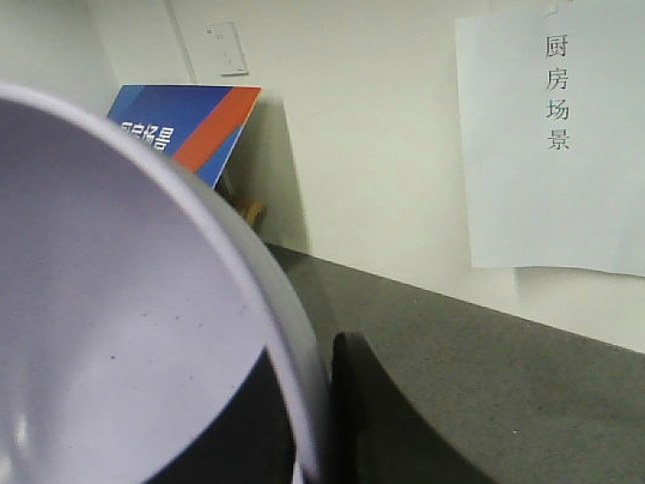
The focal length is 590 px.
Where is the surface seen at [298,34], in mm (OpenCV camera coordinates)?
(-36, -316, 892)

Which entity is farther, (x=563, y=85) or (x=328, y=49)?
(x=328, y=49)

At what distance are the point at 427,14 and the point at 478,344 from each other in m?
0.43

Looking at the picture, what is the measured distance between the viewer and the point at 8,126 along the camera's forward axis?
0.390ft

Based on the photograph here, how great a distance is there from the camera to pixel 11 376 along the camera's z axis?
6.67 inches

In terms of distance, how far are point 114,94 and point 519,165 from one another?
1.07 meters

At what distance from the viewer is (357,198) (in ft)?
3.21

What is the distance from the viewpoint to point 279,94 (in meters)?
1.00

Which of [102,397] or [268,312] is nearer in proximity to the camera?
[268,312]

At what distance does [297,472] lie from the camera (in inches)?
2.81

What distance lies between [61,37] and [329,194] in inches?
29.52

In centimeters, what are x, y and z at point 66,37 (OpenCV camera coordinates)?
(-57.0, -45.5, 131.2)

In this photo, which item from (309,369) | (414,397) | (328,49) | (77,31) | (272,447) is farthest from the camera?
(77,31)

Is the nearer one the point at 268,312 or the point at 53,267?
the point at 268,312

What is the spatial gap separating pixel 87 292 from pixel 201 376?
0.132ft

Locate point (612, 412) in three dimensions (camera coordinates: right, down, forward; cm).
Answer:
(31.5, 18.6, 65.6)

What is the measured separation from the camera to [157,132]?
1158mm

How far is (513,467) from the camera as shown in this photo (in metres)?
0.62

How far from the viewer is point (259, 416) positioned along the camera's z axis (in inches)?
3.34

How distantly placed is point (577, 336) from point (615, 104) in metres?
0.32

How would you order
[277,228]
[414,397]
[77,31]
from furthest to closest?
1. [77,31]
2. [277,228]
3. [414,397]

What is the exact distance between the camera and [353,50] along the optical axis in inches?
32.64

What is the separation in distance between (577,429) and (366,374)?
63.4cm
